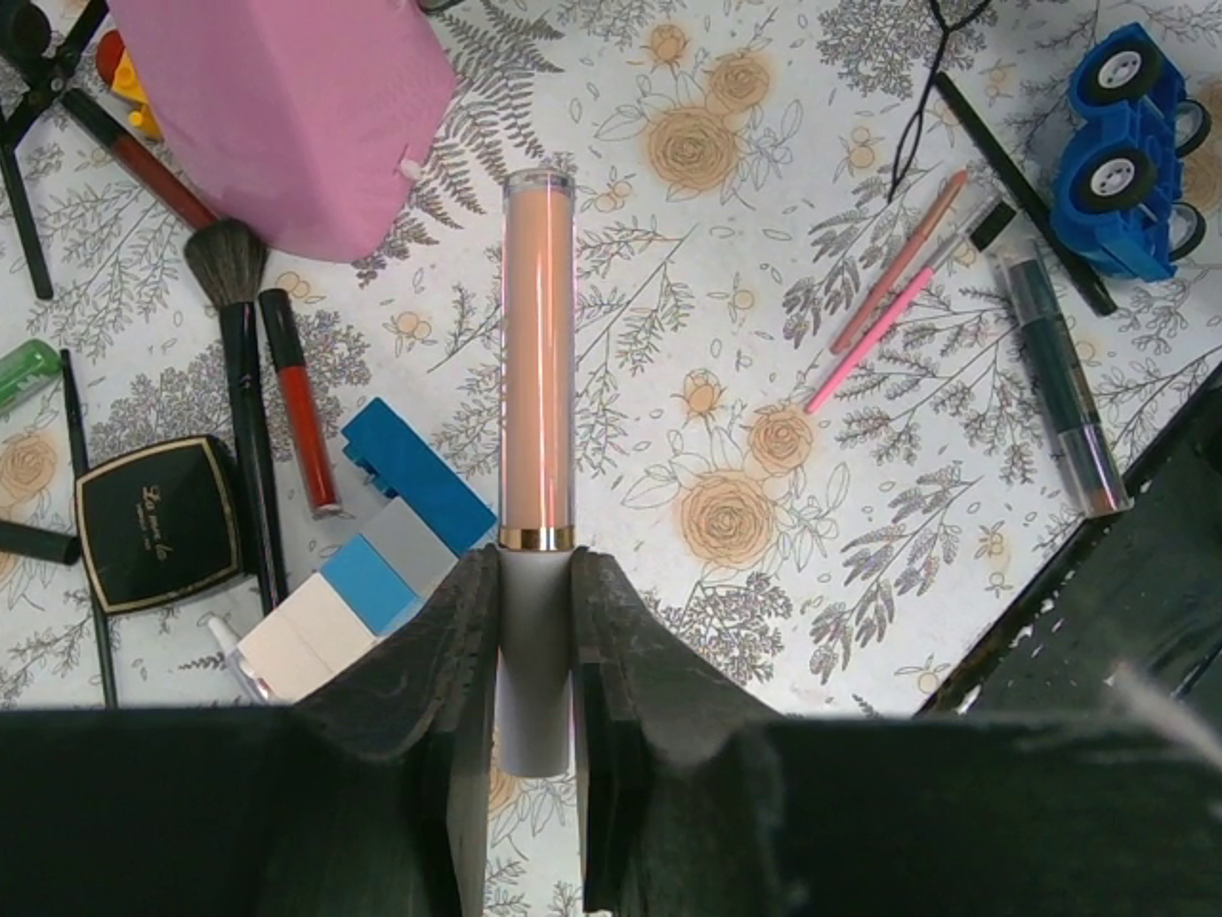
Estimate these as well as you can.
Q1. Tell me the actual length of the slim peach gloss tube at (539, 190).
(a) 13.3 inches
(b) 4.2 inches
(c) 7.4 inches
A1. (b)

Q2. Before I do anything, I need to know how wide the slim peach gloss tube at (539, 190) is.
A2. 0.5 inches

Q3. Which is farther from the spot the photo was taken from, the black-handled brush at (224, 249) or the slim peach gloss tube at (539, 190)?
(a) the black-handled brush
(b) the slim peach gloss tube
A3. (a)

